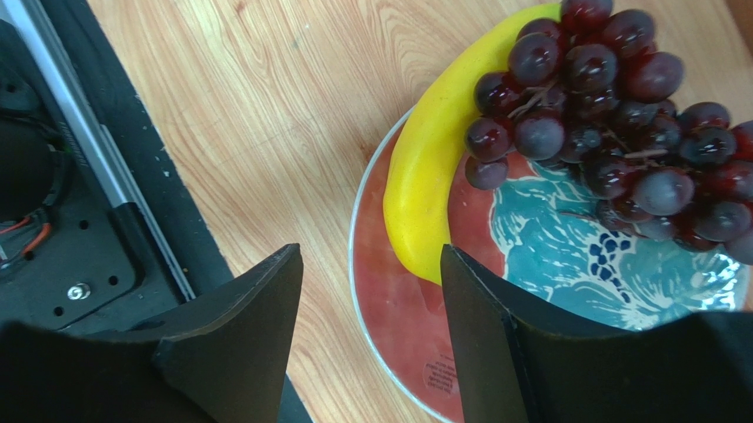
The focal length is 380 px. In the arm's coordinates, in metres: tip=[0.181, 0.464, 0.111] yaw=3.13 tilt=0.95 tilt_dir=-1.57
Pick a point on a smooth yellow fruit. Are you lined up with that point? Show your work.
Smooth yellow fruit: pixel (430, 147)
Where the gripper would land if it went straight down: (374, 247)
Gap right in the picture ~ 0.028 m
Gap up in the picture ~ 0.049 m
Picture right, in the arm's axes = (cos(yaw), sin(yaw)) = (cos(3.13), sin(3.13)) = (-1.000, 0.012)
Picture up, in the arm's axes = (-sin(yaw), cos(yaw)) = (-0.012, -1.000)
Move = gap right * picture right + gap up * picture up = 0.028 * (-1.000, 0.012) + 0.049 * (-0.012, -1.000) = (-0.029, -0.049) m
Goal = tip + move = (0.181, 0.464) + (-0.029, -0.049) = (0.152, 0.415) m
Distance to move = sqrt((-0.029)**2 + (-0.049)**2) = 0.057 m
Lined up (within 0.02 m)? 0.057 >= 0.02, so no
